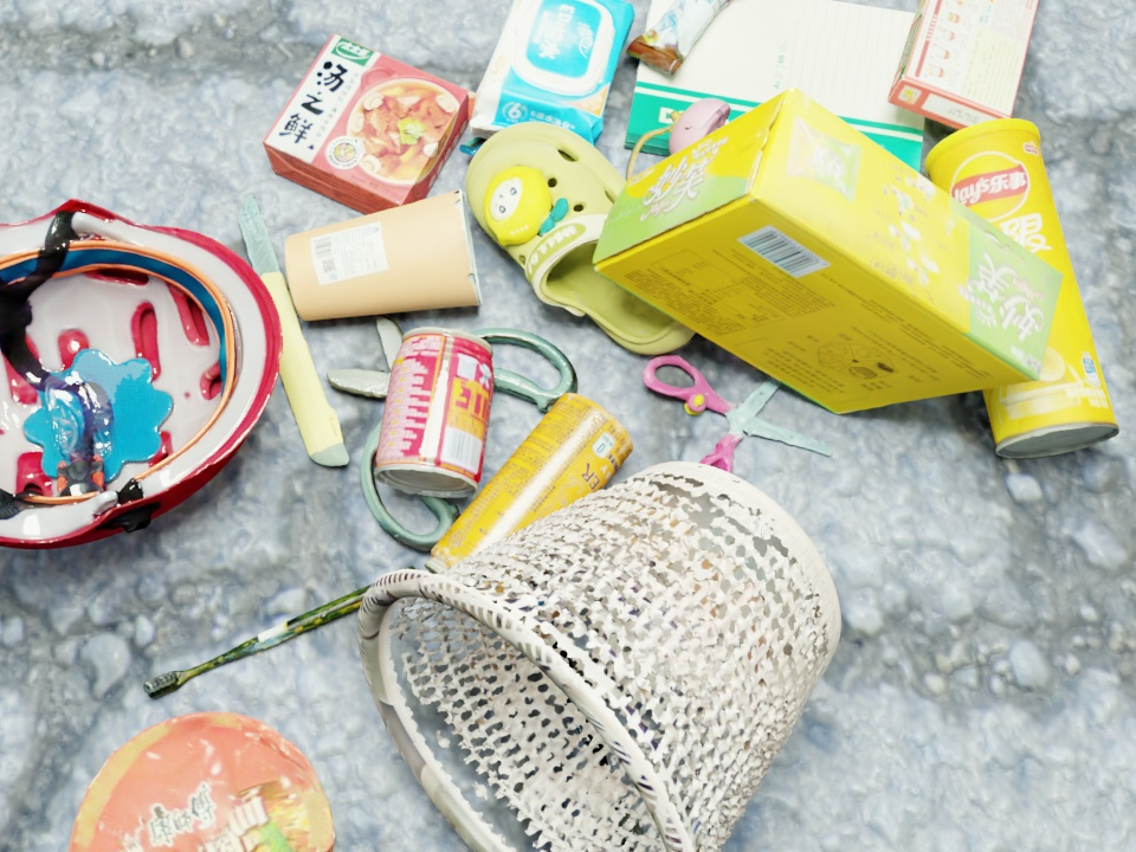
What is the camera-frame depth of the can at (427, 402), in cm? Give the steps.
Edges: (447, 328), (424, 495)
True size across the line of sight: about 10.6 cm
Size in pixels = sqrt((447 - 424)^2 + (495 - 328)^2) = 169 px
Focal length: about 1090 px
Depth = focal length * true size / size in pixels = 1090 * 10.6 / 169 = 68.4 cm
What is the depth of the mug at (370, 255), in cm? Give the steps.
Edges: (284, 275), (473, 247)
True size across the line of sight: about 12.9 cm
Size in pixels = sqrt((473 - 284)^2 + (275 - 247)^2) = 191 px
Depth = focal length * true size / size in pixels = 1090 * 12.9 / 191 = 73.6 cm
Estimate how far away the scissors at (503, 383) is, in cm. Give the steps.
Edges: (545, 340), (377, 524)
True size across the line of sight: about 16.5 cm
Size in pixels = sqrt((545 - 377)^2 + (524 - 340)^2) = 249 px
Depth = focal length * true size / size in pixels = 1090 * 16.5 / 249 = 72.2 cm
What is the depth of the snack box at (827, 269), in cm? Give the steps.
Edges: (688, 145), (1038, 379)
True size across the line of sight: about 24.4 cm
Size in pixels = sqrt((1038 - 688)^2 + (379 - 145)^2) = 421 px
Depth = focal length * true size / size in pixels = 1090 * 24.4 / 421 = 63.2 cm
